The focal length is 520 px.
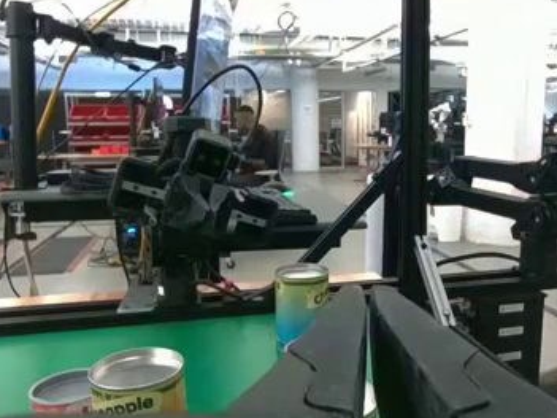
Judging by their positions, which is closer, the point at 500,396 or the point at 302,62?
the point at 500,396

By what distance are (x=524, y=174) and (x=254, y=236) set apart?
0.495 m

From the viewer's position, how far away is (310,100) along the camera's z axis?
16.461 feet

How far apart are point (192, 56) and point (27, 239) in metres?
0.576

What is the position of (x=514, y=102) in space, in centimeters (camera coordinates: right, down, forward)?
(170.2, -76.5, 357.2)

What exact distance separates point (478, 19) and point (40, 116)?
332.8 cm

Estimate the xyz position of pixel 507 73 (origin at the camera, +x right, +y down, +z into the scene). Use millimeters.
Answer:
(1651, -974, 3592)

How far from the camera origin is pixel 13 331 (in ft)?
2.400

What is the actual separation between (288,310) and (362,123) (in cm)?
453.1

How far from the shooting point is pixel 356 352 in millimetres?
73

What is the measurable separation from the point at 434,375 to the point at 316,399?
0.054ft

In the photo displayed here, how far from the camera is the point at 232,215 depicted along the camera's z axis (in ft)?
2.011

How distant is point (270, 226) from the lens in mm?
628

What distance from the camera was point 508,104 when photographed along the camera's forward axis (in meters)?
3.603

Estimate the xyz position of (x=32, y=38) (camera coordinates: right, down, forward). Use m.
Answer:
(-0.531, -0.369, 1.164)

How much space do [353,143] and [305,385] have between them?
5.040m

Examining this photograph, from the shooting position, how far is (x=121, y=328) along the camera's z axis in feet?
2.415

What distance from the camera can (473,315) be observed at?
2.684 ft

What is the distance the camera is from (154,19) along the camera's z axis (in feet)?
15.139

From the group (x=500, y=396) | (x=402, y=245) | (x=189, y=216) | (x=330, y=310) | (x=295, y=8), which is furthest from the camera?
(x=295, y=8)

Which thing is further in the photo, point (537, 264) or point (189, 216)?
point (537, 264)

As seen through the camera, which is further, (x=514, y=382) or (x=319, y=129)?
(x=319, y=129)

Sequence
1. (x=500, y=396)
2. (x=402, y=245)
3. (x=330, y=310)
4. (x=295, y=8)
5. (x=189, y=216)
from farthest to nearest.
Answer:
(x=295, y=8)
(x=402, y=245)
(x=189, y=216)
(x=330, y=310)
(x=500, y=396)
